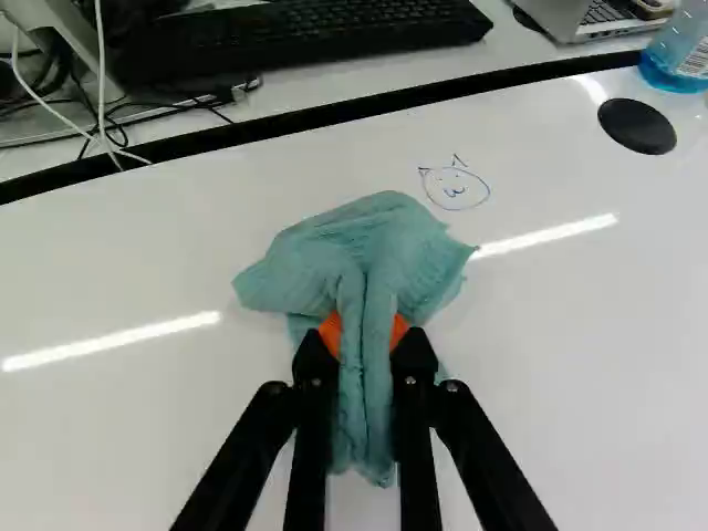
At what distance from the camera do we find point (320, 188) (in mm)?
261

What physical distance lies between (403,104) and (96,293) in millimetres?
364

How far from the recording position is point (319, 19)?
1.018ft

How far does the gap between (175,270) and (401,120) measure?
275 millimetres

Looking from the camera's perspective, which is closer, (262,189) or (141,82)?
(262,189)

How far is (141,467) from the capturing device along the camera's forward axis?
0.570 ft

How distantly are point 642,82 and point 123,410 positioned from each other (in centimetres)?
65.0

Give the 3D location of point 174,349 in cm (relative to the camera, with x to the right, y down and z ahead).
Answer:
(-14.7, 5.7, 20.4)

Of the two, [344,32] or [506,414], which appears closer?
[506,414]

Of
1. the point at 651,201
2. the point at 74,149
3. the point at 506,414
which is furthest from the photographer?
the point at 74,149

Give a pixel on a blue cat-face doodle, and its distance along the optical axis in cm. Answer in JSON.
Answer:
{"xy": [455, 188], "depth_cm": 26.0}

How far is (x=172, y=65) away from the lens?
281 millimetres

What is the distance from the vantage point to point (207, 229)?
24.5cm

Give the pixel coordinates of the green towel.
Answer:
[376,249]

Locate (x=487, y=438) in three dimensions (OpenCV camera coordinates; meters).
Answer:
(0.047, 0.062, 0.100)

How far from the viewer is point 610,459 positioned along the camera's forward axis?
0.570ft

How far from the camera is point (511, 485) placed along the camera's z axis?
85 millimetres

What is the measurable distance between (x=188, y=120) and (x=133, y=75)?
7.4 centimetres

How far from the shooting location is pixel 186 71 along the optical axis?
0.943 feet
